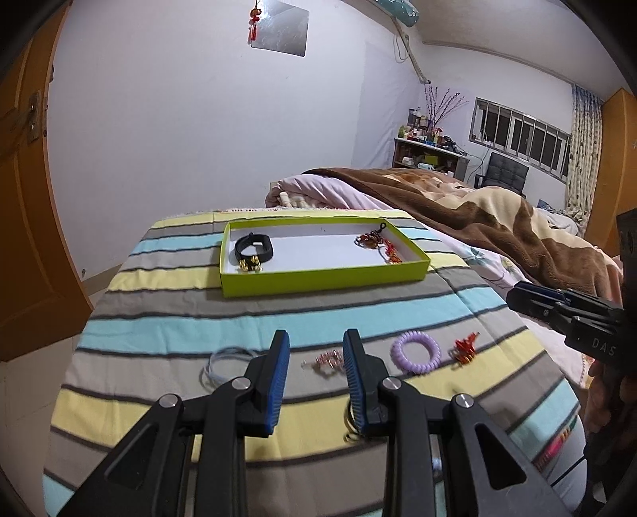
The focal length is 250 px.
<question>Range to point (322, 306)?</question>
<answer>~27.6 centimetres.</answer>
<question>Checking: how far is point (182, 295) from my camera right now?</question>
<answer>~26.4 centimetres.</answer>
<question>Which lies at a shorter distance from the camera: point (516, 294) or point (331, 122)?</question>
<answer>Point (516, 294).</answer>
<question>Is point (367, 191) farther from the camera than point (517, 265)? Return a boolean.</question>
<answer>True</answer>
